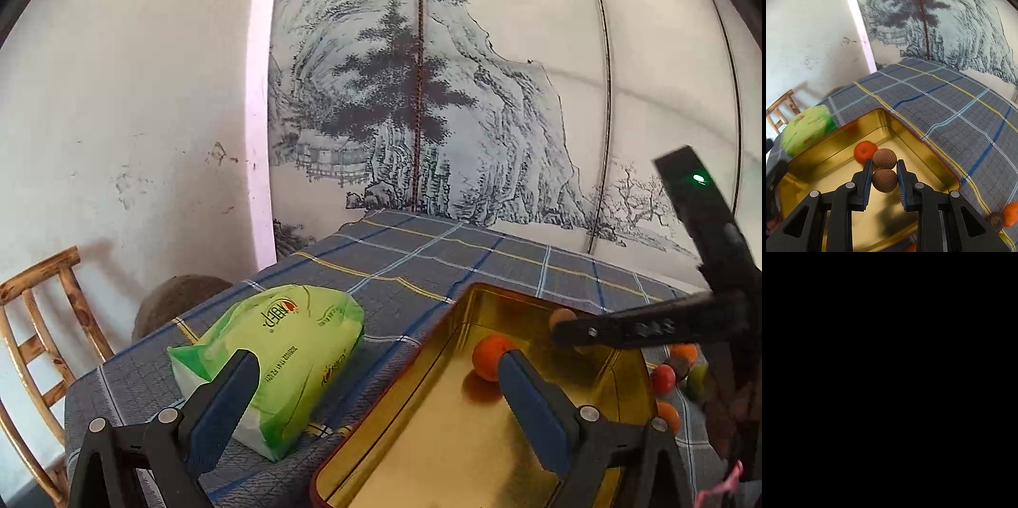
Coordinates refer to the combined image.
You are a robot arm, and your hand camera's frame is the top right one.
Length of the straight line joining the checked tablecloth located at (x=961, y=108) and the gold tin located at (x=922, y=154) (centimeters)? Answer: 17.1 centimeters.
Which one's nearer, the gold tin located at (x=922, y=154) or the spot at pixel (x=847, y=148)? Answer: The gold tin located at (x=922, y=154).
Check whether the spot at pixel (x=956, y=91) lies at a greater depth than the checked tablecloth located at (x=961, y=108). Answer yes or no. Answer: Yes.
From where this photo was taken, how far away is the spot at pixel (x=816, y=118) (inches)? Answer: 8.5 inches.
